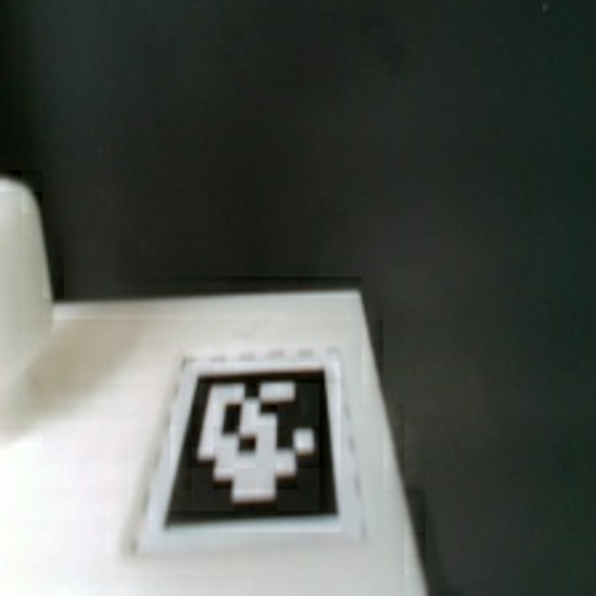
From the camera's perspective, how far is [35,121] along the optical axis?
0.119 m

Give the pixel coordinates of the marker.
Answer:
(248, 448)

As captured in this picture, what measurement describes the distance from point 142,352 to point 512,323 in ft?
0.368

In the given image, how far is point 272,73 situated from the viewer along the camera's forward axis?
0.117 meters

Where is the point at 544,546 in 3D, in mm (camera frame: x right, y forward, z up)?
(92, 161, -54)

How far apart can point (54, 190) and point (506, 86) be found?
0.131 meters

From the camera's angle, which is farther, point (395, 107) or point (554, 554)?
point (554, 554)

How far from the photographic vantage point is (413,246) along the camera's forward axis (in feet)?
0.426

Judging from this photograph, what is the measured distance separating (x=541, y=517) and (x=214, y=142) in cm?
14.0

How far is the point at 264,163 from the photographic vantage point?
0.123 metres

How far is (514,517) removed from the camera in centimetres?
15.7

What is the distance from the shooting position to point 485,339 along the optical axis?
138 millimetres

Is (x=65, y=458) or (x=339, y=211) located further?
(x=339, y=211)

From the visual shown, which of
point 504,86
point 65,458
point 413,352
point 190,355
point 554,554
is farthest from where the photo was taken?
point 554,554

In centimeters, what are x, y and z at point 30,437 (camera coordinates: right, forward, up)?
(-5.1, 8.0, -1.5)

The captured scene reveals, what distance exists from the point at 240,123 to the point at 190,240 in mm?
26

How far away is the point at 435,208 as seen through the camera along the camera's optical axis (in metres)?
0.127

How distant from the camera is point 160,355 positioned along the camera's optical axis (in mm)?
97
